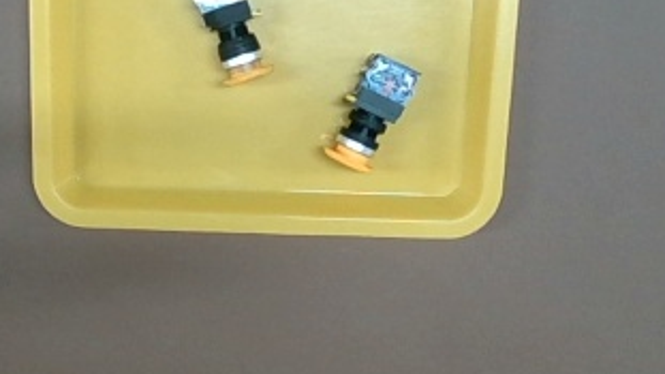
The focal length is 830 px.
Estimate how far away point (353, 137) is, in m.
0.58
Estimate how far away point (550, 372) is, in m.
0.63
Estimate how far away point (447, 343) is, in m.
0.62
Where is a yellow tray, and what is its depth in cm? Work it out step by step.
Location: (137, 65)
Edge pixels: (31, 34), (514, 47)
Size in pixels = √((514 − 31)² + (47 − 34)²) = 483 px
Actual size ≈ 33.0 cm
Distance = focal length × actual size / size in pixels = 830 × 33.0 / 483 = 56.7 cm
